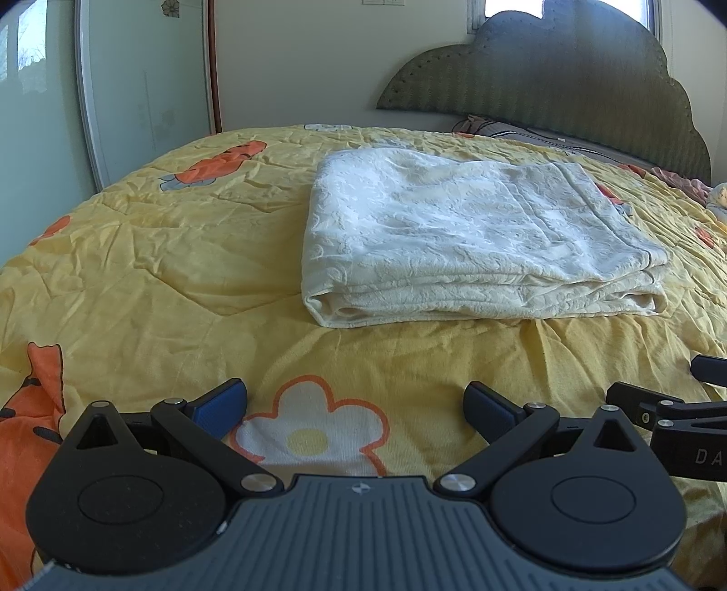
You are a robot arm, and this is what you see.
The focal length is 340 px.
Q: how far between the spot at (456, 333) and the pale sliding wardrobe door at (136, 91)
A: Best guess: 1171 millimetres.
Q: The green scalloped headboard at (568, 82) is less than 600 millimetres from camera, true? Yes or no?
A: no
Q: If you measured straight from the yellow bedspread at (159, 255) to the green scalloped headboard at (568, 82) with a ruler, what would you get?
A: Best guess: 1673 millimetres.
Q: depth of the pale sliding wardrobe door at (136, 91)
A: 738 millimetres.
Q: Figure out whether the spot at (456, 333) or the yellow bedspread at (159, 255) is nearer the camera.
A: That would be the spot at (456, 333).
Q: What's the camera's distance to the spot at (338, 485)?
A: The depth is 61 millimetres.
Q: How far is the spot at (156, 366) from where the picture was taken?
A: The camera is 152 millimetres from the spot at (156, 366).
